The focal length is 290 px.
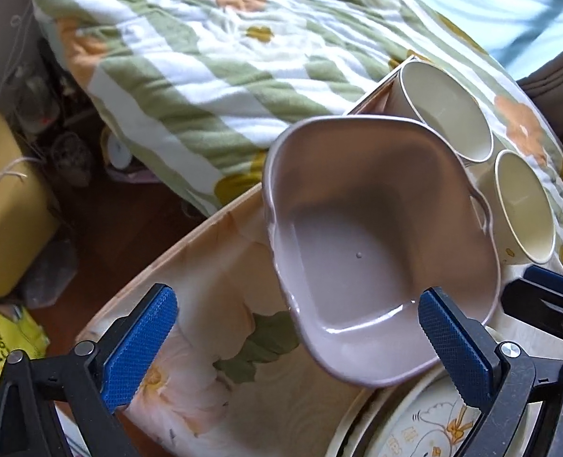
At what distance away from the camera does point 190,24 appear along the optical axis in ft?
1.543

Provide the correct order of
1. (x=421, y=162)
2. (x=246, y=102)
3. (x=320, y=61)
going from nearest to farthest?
1. (x=421, y=162)
2. (x=246, y=102)
3. (x=320, y=61)

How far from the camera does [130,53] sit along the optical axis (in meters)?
0.410

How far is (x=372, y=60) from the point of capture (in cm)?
53.2

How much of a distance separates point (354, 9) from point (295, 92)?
1.381 ft

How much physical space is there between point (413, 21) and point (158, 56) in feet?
2.396

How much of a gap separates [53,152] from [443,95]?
103.1cm

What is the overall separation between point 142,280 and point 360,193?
156mm

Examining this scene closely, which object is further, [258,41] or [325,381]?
[258,41]

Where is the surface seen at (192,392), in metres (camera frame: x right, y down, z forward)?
(-0.051, 0.094, 0.140)

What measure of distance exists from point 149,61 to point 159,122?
0.117 meters

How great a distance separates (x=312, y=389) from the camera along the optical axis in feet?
0.509

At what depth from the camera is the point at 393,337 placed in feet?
0.537

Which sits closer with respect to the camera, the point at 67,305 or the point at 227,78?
the point at 227,78

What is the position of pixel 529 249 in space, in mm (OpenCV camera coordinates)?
(247, 28, 213)

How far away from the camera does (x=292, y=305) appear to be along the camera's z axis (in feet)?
0.386

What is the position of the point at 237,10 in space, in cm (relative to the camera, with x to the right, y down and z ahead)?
(-10.7, -48.3, 51.1)

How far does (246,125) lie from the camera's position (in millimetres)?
433

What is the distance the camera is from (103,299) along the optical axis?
0.765 m

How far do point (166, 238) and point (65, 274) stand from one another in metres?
0.378

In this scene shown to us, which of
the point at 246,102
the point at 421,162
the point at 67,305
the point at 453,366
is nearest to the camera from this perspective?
the point at 453,366

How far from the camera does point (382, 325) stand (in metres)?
0.178

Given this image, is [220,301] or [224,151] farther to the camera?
[224,151]
